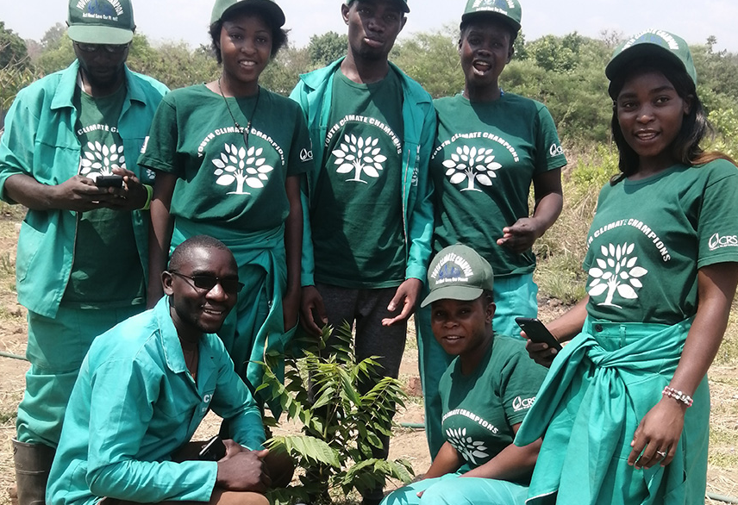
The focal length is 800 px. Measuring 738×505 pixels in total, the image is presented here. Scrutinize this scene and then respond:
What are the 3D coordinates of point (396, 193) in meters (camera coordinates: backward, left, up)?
(-3.27, -0.11, 0.24)

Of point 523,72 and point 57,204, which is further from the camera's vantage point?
point 523,72

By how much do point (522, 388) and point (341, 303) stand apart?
90 centimetres

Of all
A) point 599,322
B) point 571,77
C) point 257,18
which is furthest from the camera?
point 571,77

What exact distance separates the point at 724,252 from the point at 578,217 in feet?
22.8

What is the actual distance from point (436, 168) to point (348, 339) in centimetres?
80

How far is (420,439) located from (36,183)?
8.55ft

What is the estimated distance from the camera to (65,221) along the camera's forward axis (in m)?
3.22

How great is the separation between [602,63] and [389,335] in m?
21.0

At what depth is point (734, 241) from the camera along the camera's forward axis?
83.6 inches

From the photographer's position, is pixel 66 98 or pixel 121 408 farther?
pixel 66 98

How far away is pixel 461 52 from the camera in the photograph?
3.31 meters

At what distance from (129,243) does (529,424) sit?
176cm

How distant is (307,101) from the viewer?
3.28m

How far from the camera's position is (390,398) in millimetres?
3011

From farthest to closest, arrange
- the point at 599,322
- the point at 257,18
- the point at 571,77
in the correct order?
the point at 571,77
the point at 257,18
the point at 599,322

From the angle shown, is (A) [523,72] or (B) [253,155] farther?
(A) [523,72]

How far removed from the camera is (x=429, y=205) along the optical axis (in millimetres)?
3348

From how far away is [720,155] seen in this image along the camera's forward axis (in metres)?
2.31

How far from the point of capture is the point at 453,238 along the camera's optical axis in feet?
10.8

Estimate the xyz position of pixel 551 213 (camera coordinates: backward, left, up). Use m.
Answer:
(-3.33, -0.76, 0.16)

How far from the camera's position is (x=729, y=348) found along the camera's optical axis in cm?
635

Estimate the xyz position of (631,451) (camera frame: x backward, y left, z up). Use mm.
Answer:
(-2235, -735, -556)
